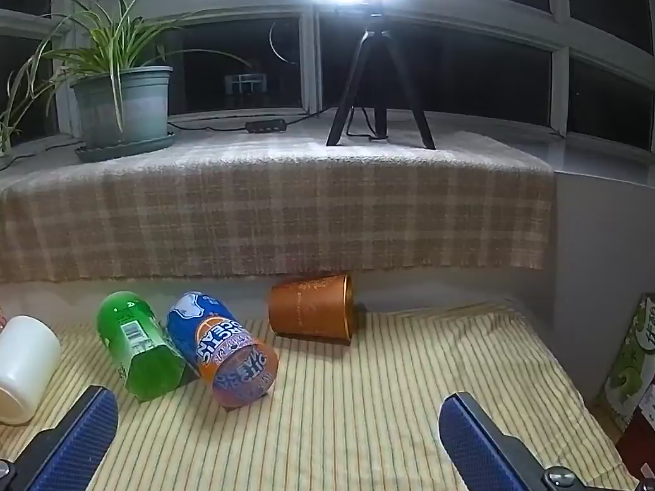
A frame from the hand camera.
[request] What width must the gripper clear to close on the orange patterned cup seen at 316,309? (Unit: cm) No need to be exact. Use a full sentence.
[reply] For the orange patterned cup seen at 316,309, the width is 6 cm.
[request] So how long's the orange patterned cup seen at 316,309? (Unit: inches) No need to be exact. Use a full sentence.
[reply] Measured end to end, the orange patterned cup seen at 316,309 is approximately 4 in.
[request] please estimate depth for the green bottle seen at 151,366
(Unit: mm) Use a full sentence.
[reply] The camera is separated from the green bottle seen at 151,366 by 335 mm.
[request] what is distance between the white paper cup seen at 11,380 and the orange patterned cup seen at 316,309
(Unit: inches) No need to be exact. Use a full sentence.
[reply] The Euclidean distance from the white paper cup seen at 11,380 to the orange patterned cup seen at 316,309 measures 12 in.
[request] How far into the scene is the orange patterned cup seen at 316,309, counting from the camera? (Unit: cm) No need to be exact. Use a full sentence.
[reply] The orange patterned cup seen at 316,309 has a depth from the camera of 40 cm.
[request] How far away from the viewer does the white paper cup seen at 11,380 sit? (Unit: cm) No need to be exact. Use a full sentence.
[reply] Measured from the camera, the white paper cup seen at 11,380 is 29 cm away.
